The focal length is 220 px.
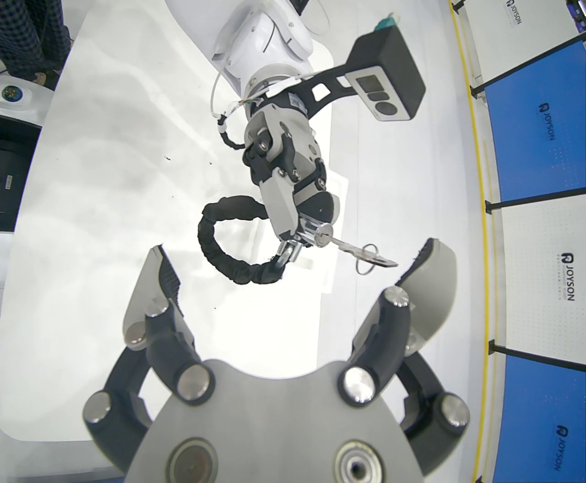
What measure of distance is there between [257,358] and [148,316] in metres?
0.465

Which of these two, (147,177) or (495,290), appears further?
(495,290)

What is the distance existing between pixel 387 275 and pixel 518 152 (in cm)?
176.5

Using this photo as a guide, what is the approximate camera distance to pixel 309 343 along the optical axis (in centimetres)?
52.3

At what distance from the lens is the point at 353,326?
4.390ft

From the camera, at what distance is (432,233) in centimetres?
178.1

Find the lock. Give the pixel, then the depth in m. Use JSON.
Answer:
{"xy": [320, 235], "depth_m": 0.155}

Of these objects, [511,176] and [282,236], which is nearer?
[282,236]

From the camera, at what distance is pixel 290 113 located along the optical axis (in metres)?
0.208

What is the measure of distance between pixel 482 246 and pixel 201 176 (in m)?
2.746

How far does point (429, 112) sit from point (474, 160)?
83.2 cm

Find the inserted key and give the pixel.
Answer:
(352, 249)

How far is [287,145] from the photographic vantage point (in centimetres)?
17.8

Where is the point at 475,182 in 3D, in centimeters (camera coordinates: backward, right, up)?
(-218.8, 198.7, 50.7)

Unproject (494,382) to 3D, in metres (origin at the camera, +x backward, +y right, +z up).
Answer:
(-2.026, 2.151, -1.579)

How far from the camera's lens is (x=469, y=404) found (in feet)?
5.999

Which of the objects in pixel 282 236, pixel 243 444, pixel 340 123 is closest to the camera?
pixel 243 444

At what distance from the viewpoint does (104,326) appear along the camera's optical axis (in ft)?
1.169

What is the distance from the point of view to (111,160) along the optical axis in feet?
1.261
